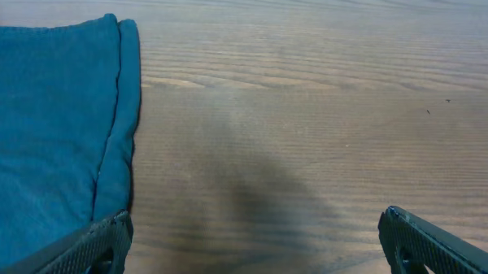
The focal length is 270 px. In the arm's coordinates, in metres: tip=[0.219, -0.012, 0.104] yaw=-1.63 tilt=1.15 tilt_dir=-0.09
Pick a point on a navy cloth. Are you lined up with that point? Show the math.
Navy cloth: pixel (67, 67)
Going straight down, the gripper lands: below the image
Gap right in the image ≈ -0.213 m
Gap up in the image ≈ 0.213 m
Image right, in the arm's axes = (cos(yaw), sin(yaw)) = (cos(-1.63), sin(-1.63)) = (-0.059, -0.998)
Image up, in the arm's axes = (-sin(yaw), cos(yaw)) = (0.998, -0.059)
Move = gap right × image right + gap up × image up = -0.213 × (-0.059, -0.998) + 0.213 × (0.998, -0.059) = (0.225, 0.200) m
Goal = tip + move = (0.219, -0.012) + (0.225, 0.200) = (0.444, 0.188) m
Length of the move = √(0.225² + 0.200²) = 0.301 m
Lined up (within 0.02 m)? 0.301 ≥ 0.02, so no
